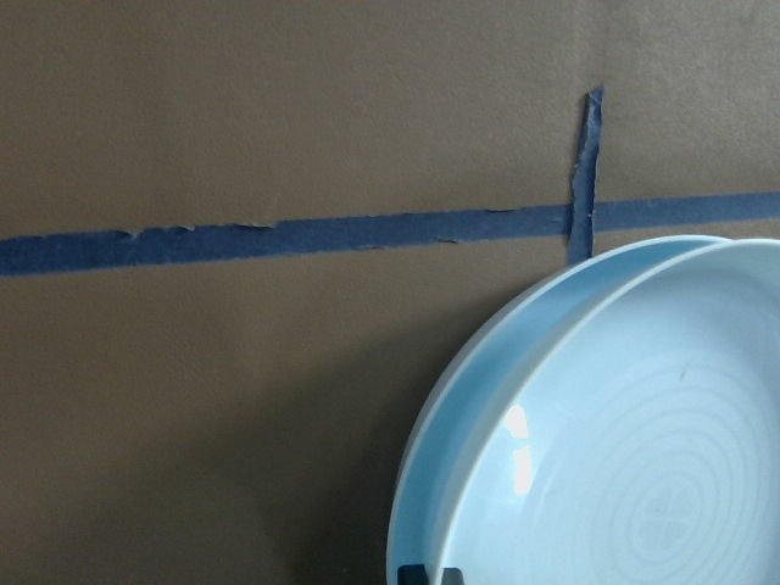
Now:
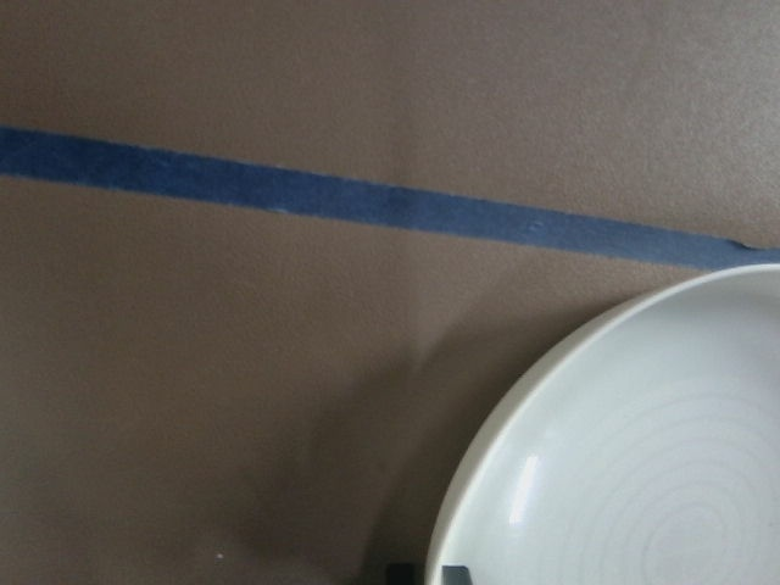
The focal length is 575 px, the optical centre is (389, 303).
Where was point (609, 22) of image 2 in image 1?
out of view
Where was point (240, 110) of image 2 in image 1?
out of view
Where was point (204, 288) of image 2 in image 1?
out of view
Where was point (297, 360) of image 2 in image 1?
out of view
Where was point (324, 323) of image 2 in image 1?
out of view
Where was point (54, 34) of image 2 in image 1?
out of view
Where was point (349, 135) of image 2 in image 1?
out of view
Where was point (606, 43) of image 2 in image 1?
out of view
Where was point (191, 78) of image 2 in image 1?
out of view
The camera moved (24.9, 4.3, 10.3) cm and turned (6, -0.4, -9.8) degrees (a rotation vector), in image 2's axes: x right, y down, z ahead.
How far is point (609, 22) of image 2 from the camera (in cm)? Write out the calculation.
Match in image 1: out of view, so can't triangulate
Estimated depth ≈ 14.8 cm
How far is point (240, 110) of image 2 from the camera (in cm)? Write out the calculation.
Match in image 1: out of view, so can't triangulate
Estimated depth ≈ 12.8 cm
